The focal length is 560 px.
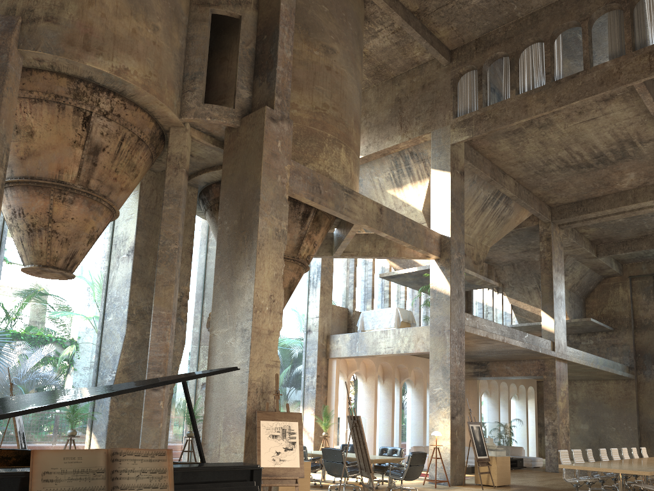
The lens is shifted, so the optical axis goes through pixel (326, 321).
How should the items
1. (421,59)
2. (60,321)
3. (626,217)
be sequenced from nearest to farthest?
1. (421,59)
2. (626,217)
3. (60,321)

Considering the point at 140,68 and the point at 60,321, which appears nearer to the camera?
the point at 140,68

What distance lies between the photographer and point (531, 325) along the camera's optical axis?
2631 centimetres

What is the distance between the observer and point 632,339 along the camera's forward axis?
2625 centimetres

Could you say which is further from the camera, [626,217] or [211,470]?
[626,217]

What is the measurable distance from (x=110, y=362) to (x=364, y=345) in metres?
7.58

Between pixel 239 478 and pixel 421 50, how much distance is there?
16.1 meters

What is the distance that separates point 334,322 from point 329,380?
6.22 feet

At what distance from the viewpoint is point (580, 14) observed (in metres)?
13.0

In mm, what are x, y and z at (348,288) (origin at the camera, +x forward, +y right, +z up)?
(18625, 710, 1109)

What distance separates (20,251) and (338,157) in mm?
6394

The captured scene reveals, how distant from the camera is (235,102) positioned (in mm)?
9638

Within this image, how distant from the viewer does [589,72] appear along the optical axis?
1265 cm

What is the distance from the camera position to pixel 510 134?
1543cm

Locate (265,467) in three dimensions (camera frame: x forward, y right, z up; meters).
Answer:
(7.88, -0.87, -2.04)

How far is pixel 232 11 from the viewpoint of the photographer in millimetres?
9865

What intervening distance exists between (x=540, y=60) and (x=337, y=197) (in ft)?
22.1

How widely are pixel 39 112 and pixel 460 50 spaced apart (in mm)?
11257

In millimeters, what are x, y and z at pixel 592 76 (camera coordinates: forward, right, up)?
(12602, 5958, 5497)

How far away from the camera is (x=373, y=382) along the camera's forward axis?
18578mm

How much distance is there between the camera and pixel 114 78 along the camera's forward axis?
8383mm

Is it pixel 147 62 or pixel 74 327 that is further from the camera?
pixel 74 327

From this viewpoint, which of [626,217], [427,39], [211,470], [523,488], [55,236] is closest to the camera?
[211,470]
